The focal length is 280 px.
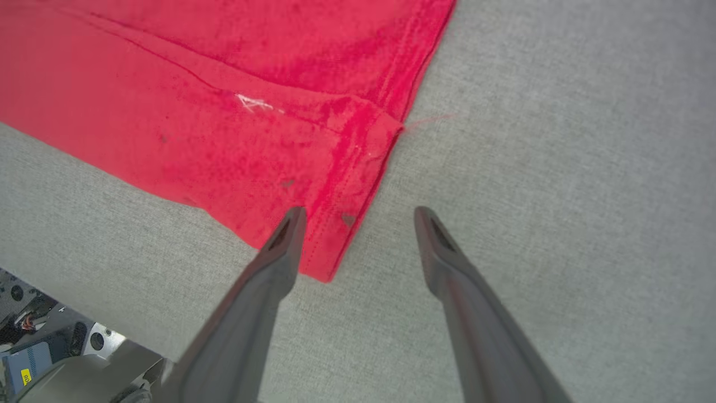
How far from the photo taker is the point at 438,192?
0.489 feet

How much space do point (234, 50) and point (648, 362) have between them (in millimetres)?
303

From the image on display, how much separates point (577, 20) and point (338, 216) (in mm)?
171

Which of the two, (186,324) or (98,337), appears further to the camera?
(98,337)

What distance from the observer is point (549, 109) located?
0.145m

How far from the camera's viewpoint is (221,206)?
0.512 feet

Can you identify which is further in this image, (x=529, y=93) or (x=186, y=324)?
(x=186, y=324)

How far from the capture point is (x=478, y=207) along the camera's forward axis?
0.489 ft

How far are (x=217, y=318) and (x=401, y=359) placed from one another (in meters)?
0.134

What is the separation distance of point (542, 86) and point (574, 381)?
0.565ft

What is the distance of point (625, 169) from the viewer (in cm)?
14.6

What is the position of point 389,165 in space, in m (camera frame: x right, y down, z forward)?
(0.018, -0.018, 0.149)

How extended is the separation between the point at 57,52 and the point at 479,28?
248mm

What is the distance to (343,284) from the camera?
15.7 centimetres

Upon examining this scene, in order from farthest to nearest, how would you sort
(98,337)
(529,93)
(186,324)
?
1. (98,337)
2. (186,324)
3. (529,93)

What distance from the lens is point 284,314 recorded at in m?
0.162

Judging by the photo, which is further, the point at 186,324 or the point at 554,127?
the point at 186,324

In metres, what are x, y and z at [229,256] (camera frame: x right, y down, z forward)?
(-0.075, 0.034, 0.160)

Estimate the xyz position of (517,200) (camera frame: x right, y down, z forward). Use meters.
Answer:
(0.088, 0.001, 0.148)

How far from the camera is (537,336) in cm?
15.3

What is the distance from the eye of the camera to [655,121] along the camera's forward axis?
145 mm

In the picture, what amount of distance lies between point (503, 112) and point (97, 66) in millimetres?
234

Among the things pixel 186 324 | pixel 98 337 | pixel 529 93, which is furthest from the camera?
pixel 98 337
